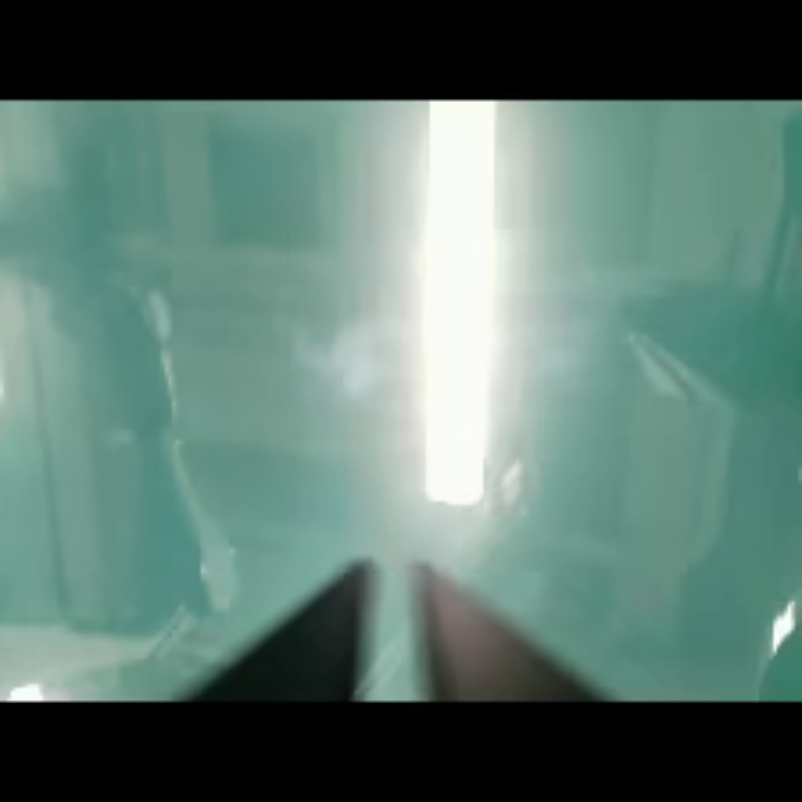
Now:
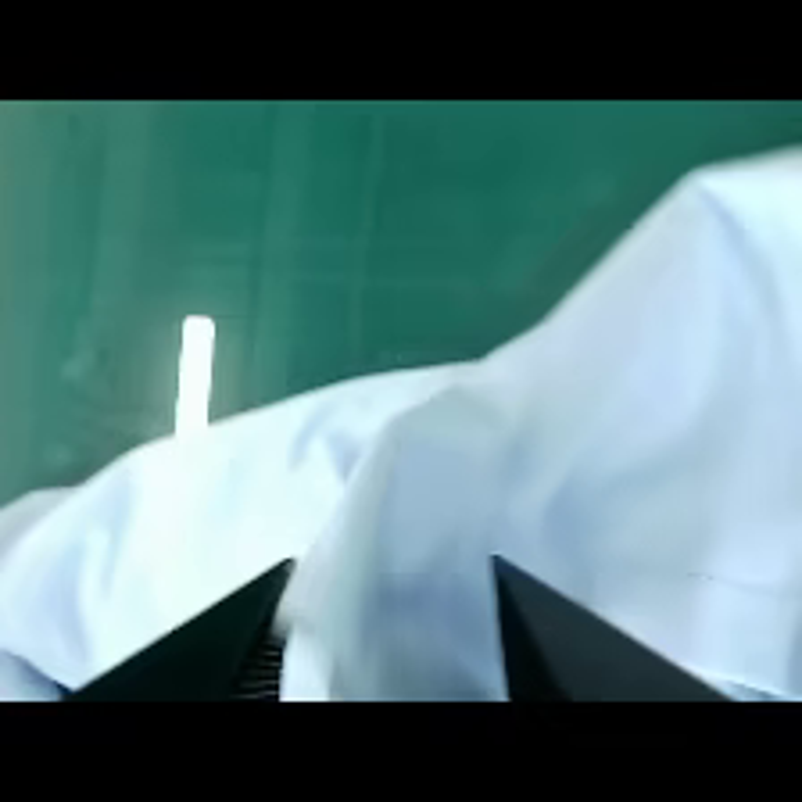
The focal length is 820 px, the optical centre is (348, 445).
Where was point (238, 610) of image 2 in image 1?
on the gripper
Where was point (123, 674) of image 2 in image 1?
on the gripper
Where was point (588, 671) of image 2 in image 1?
on the gripper
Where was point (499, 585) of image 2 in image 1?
on the gripper
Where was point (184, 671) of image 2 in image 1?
on the gripper
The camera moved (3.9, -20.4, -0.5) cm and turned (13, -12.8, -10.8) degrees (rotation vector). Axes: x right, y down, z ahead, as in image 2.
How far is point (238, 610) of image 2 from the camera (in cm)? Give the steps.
In image 1: it moves with the camera, so can't triangulate
Estimated depth ≈ 13.8 cm
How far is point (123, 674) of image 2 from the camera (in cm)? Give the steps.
In image 1: it moves with the camera, so can't triangulate
Estimated depth ≈ 11.5 cm
